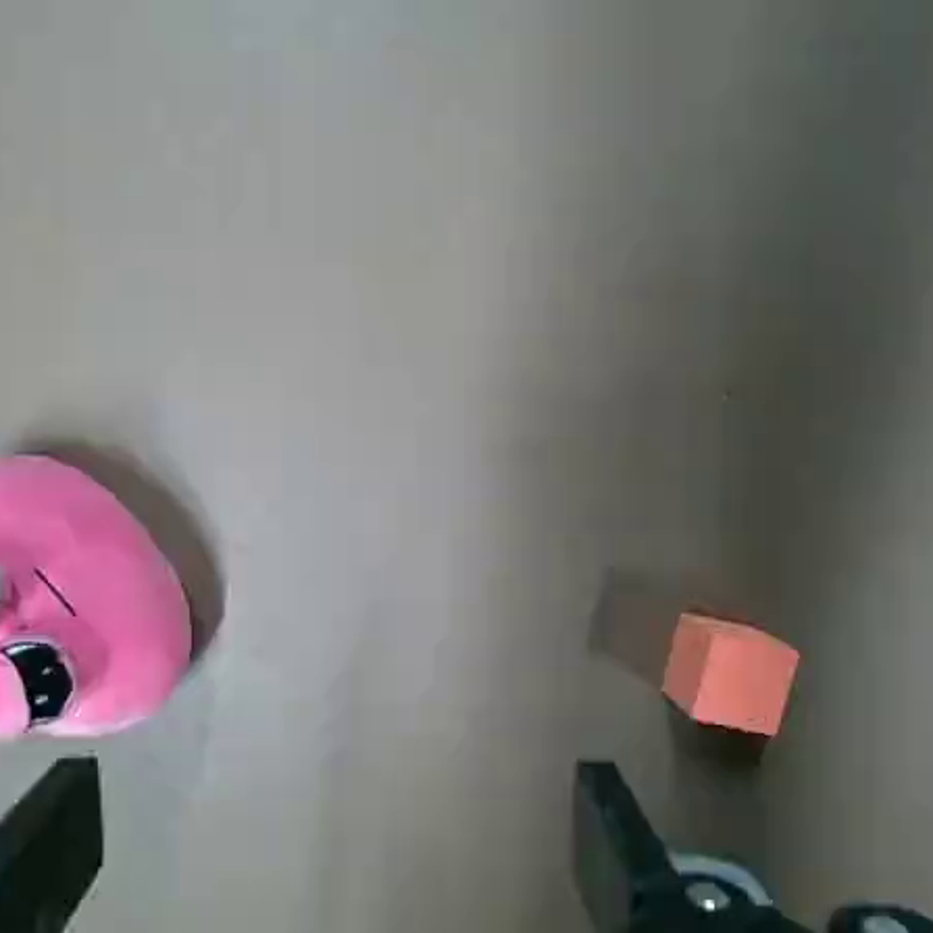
The left/right displacement of the pink plush at (40, 594) relative to the tool tip is 8 inches to the left.
